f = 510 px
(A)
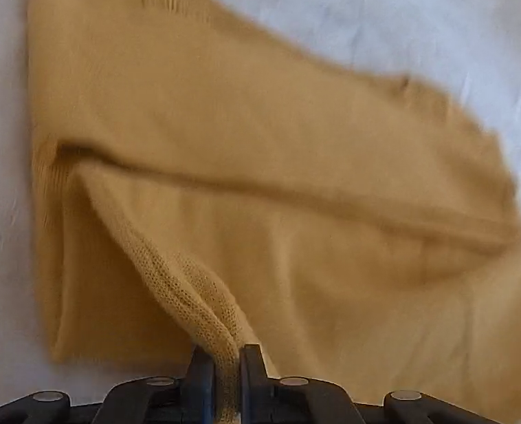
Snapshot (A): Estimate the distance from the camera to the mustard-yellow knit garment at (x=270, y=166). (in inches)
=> 10.4 inches
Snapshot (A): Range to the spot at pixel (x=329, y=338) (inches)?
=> 8.5 inches
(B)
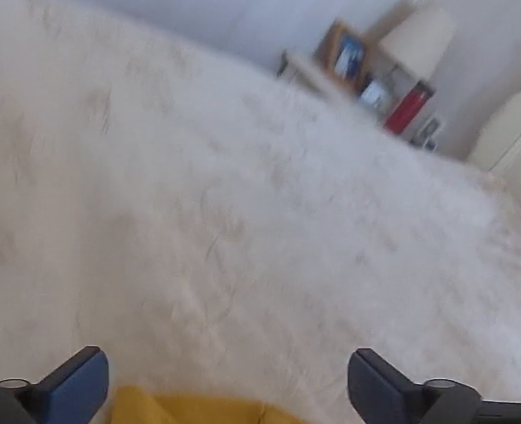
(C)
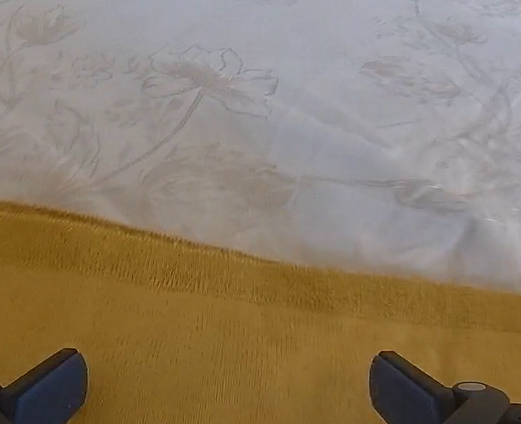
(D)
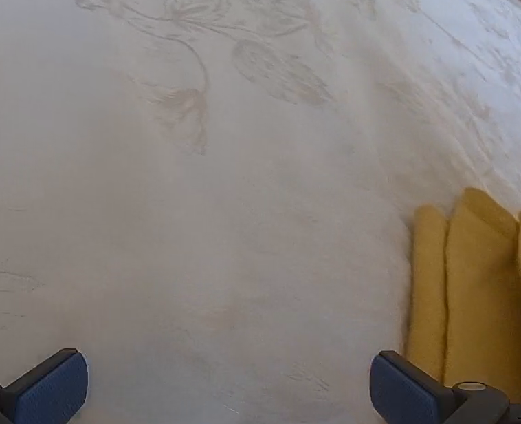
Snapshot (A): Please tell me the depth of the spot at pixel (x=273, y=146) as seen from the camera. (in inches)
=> 10.8 inches
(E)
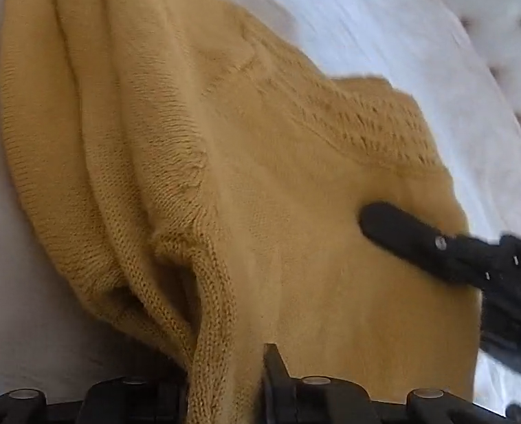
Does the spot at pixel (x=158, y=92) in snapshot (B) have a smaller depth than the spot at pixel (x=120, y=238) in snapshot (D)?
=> No
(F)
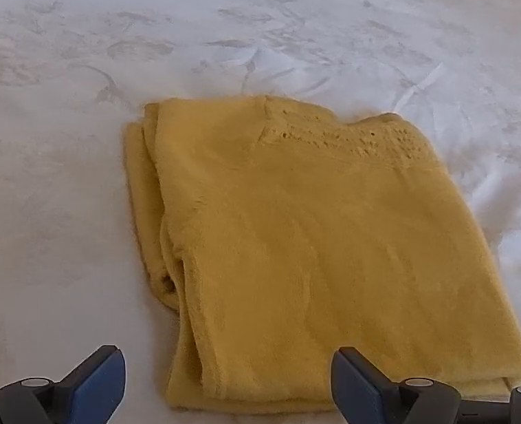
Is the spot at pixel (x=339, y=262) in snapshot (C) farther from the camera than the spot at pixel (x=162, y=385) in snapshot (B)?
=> No
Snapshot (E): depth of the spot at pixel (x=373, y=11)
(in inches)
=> 27.9 inches
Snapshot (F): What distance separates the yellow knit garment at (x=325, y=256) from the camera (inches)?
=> 11.2 inches
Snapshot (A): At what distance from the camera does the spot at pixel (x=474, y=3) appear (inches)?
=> 36.1 inches
